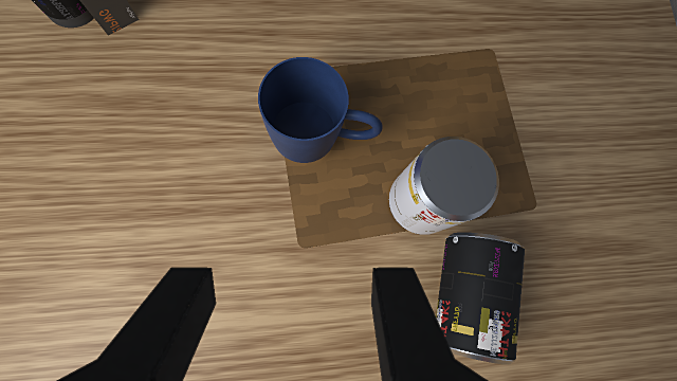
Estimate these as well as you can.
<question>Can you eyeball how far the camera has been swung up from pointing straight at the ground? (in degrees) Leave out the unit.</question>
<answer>13</answer>
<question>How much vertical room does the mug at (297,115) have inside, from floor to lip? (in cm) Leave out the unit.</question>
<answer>8</answer>
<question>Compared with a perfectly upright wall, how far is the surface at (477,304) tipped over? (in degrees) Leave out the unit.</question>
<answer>66</answer>
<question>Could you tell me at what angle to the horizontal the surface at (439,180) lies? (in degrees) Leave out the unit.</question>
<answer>0</answer>
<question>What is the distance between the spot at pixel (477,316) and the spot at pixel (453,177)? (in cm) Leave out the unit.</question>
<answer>13</answer>
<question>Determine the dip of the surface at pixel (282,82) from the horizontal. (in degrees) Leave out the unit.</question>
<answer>87</answer>
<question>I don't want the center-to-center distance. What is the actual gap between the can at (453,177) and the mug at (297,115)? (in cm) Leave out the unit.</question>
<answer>4</answer>
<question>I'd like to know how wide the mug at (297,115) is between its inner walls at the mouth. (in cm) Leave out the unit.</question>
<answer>8</answer>
